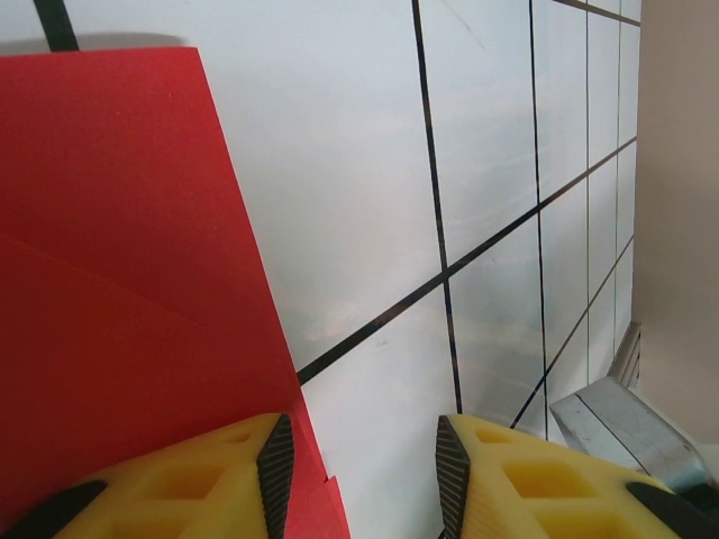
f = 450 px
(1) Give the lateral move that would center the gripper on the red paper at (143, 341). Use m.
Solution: 0.037 to the left
